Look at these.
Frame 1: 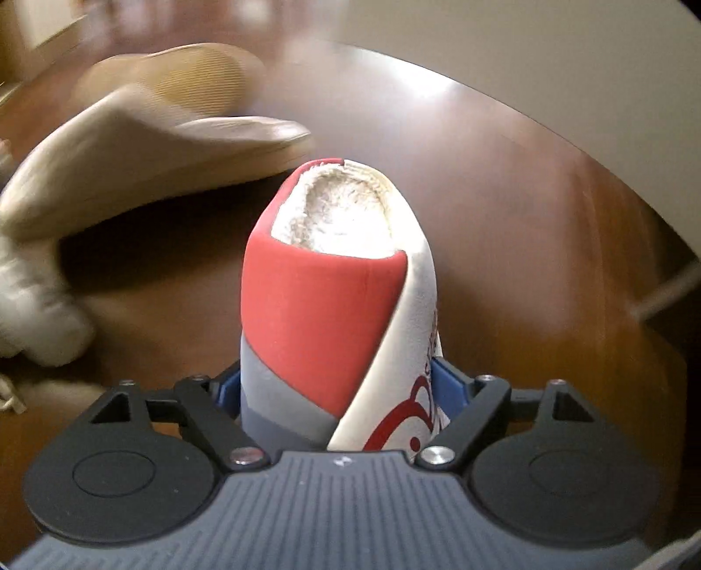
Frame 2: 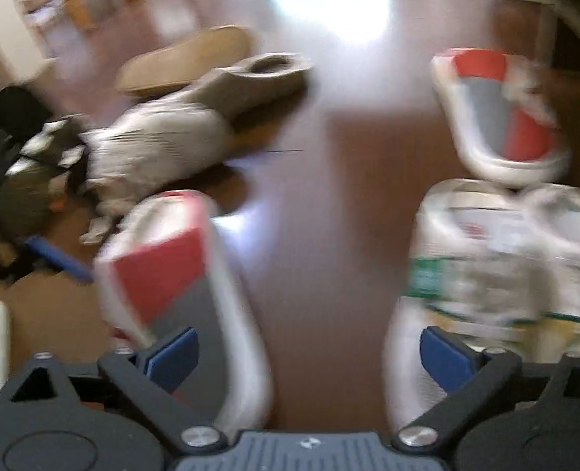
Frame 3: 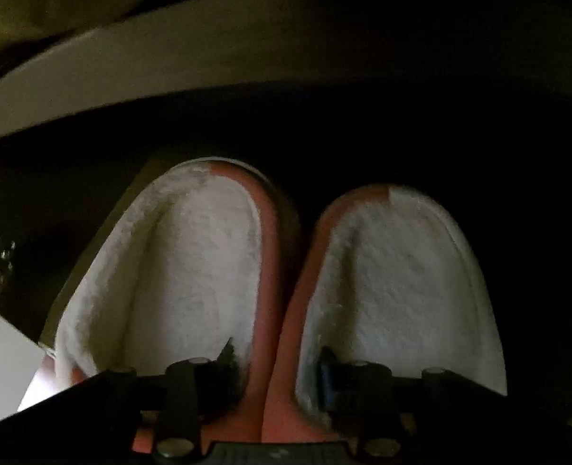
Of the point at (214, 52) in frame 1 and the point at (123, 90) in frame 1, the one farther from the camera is the point at (214, 52) in frame 1.
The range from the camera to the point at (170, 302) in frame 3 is 14.8 centimetres.
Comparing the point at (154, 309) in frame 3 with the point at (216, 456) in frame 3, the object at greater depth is the point at (154, 309) in frame 3.
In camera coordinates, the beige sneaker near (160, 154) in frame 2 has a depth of 41.1 centimetres.
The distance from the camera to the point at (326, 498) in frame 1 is 4.6 centimetres.
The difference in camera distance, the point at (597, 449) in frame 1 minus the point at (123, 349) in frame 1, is -14.1 centimetres.
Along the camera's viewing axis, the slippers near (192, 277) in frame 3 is 15.3 centimetres out.
